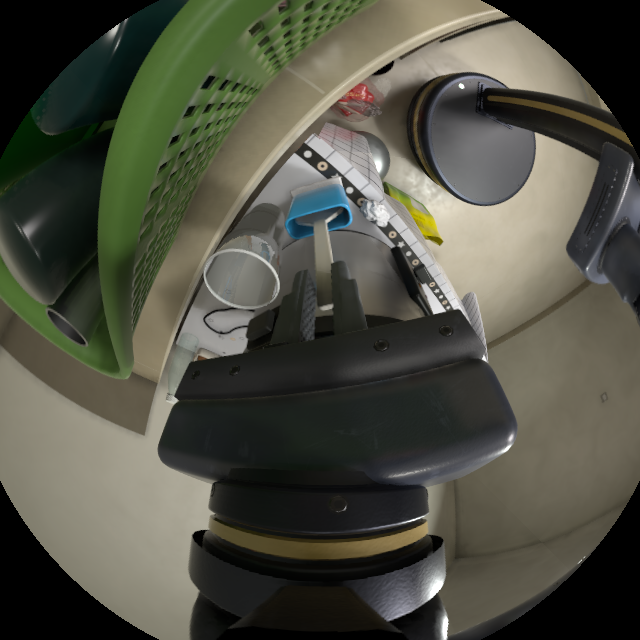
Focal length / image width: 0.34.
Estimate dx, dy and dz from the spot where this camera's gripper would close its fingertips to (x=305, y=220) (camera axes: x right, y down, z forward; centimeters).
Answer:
(-1.9, -8.2, 7.3)

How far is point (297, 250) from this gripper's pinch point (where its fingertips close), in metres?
0.148

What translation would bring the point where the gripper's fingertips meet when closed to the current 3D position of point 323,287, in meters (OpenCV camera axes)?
(0.000, 0.007, 0.003)

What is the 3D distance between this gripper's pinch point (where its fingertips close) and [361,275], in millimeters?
88

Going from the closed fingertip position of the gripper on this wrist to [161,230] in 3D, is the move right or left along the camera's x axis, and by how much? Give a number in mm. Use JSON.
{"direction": "left", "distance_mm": 85}

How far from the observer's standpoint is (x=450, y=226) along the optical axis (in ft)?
3.247

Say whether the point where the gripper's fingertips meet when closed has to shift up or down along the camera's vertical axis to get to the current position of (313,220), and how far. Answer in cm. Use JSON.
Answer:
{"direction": "up", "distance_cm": 7.9}

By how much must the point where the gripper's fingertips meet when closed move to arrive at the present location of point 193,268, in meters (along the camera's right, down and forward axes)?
(-0.132, -0.022, 0.038)

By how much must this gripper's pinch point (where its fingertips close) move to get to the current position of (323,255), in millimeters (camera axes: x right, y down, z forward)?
(1, -24, 25)

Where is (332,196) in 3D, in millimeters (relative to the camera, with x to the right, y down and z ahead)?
(14, -141, 218)

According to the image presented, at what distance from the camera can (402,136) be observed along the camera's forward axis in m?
0.650

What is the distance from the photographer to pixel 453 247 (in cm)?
109.8

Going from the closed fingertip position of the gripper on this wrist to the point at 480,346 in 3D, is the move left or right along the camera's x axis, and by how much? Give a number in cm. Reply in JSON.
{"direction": "right", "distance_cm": 4.3}

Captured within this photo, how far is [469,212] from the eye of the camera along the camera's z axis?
2.949 ft

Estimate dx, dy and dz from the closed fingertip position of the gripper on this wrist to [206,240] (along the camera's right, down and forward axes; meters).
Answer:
(-0.105, -0.041, 0.014)

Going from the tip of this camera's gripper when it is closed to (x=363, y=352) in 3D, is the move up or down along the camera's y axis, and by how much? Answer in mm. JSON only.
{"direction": "down", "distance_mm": 40}

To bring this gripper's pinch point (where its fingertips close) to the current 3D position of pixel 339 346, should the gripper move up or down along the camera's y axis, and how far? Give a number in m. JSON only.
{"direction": "down", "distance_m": 0.039}

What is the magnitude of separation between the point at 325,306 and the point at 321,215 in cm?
13.3
